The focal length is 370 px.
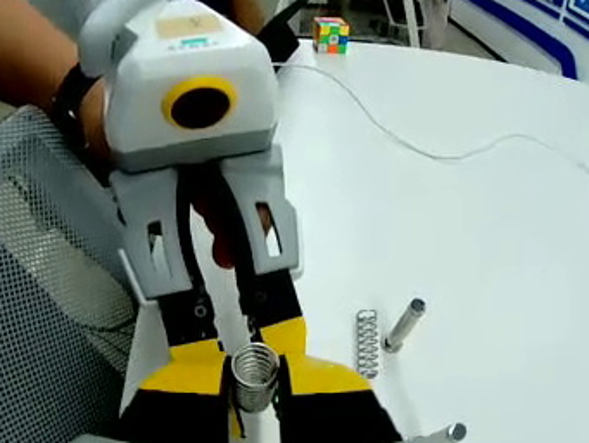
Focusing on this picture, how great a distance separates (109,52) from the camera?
0.118m

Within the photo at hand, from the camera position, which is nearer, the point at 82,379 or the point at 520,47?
the point at 82,379

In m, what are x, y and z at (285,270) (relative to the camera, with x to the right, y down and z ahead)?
(-0.004, 0.022, 0.160)

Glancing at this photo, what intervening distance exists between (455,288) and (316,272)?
124 millimetres

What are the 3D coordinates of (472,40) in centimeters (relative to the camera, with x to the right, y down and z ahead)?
(201.7, -190.3, 331.4)

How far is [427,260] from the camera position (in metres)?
0.316

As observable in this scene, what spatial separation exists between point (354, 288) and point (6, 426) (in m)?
0.277

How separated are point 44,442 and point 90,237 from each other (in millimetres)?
163

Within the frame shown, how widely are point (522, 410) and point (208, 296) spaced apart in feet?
0.843

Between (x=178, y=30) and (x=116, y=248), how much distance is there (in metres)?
0.215

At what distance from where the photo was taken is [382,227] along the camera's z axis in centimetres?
33.9

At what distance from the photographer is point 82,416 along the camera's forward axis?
205mm

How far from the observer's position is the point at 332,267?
305 mm

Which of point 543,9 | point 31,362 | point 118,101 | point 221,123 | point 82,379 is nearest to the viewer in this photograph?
point 118,101

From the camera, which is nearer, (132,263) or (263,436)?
(132,263)

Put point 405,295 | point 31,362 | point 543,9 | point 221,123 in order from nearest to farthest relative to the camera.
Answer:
point 221,123 → point 31,362 → point 405,295 → point 543,9

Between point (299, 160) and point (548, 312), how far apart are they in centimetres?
30.9

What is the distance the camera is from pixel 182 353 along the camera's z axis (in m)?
0.138

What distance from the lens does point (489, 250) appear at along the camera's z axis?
1.072 feet

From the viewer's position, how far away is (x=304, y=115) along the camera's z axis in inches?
18.38

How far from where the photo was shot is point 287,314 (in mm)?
154

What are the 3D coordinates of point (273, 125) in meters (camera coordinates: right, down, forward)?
(-0.009, -0.043, 0.160)

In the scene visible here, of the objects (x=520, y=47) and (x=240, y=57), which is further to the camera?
(x=520, y=47)
